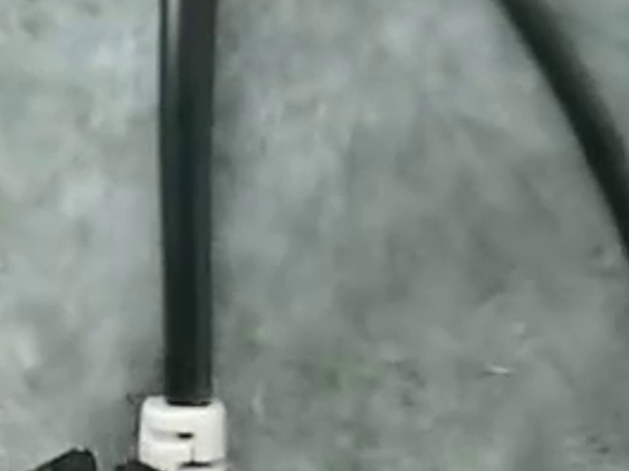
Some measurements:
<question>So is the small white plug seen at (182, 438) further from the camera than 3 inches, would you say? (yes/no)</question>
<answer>yes</answer>
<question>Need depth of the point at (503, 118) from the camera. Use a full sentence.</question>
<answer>The point at (503, 118) is at a depth of 11.7 centimetres.</answer>
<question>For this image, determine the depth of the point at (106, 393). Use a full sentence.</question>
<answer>The point at (106, 393) appears at a camera distance of 12.1 centimetres.</answer>
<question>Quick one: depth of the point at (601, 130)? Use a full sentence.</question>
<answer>Along the camera's viewing axis, the point at (601, 130) is 11.9 centimetres out.</answer>
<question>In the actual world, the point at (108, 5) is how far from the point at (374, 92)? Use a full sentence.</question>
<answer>The Euclidean distance from the point at (108, 5) to the point at (374, 92) measures 2.9 centimetres.</answer>
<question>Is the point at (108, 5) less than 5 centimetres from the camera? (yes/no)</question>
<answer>no</answer>
